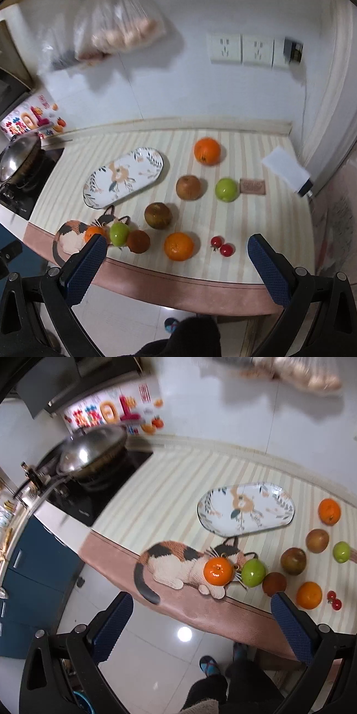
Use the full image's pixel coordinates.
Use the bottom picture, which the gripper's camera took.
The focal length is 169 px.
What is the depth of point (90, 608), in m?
1.090
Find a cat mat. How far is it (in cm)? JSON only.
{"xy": [172, 565], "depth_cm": 40.0}
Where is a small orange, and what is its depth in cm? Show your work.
Pixel: (218, 571)
Edges: (205, 565), (233, 577)
Apparent span = √((233 - 205)² + (577 - 565)²) = 30 px
True span ≈ 6.6 cm
Depth = focal length · true span / apparent span = 169 · 6.6 / 30 = 37.2 cm
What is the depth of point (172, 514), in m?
0.468
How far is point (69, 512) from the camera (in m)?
0.511
